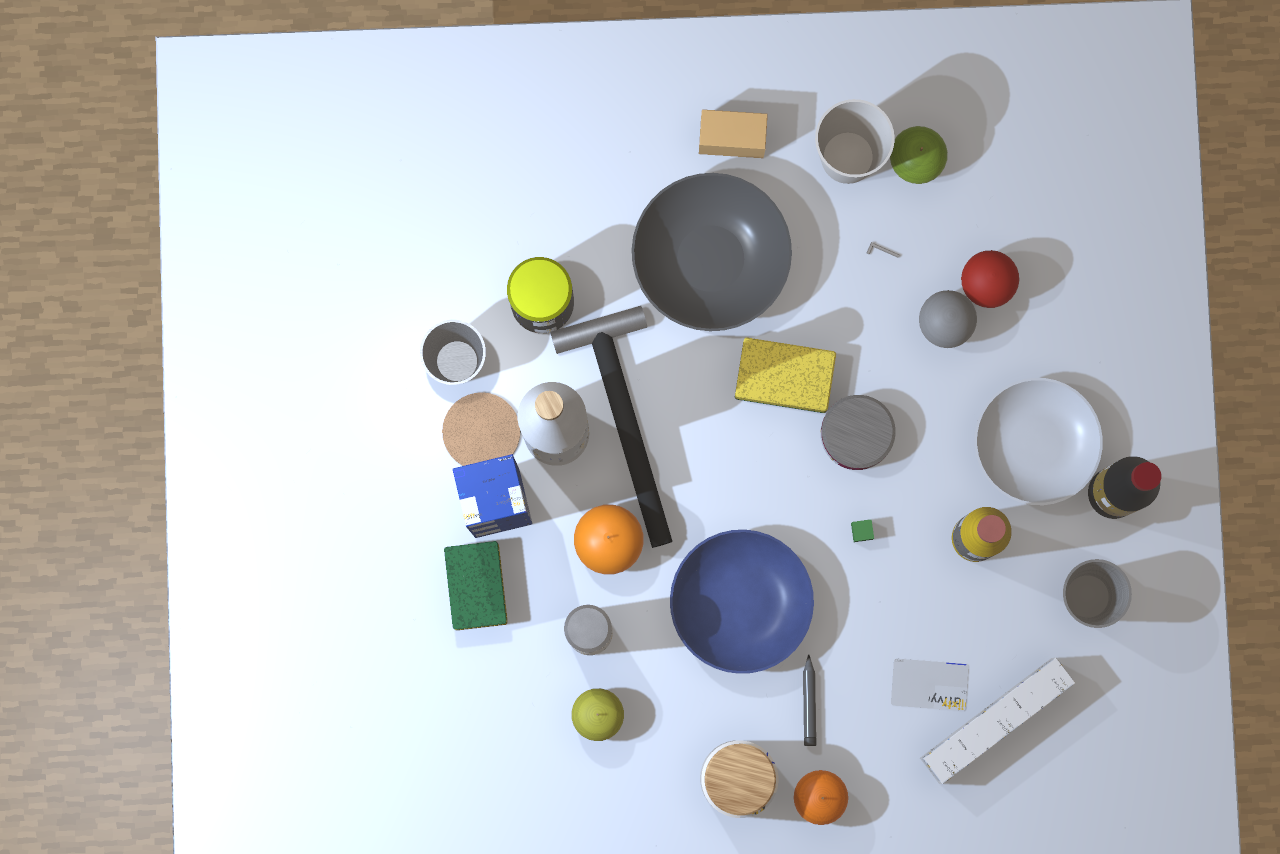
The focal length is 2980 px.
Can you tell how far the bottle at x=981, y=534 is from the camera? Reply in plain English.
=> The bottle at x=981, y=534 sits 3.29 m from the camera.
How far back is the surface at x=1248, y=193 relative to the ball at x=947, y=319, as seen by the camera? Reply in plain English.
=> Along the optical axis, the surface at x=1248, y=193 is offset behind the ball at x=947, y=319 by 0.99 m.
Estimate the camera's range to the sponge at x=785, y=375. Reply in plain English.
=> The sponge at x=785, y=375 appears at a camera distance of 3.44 m.
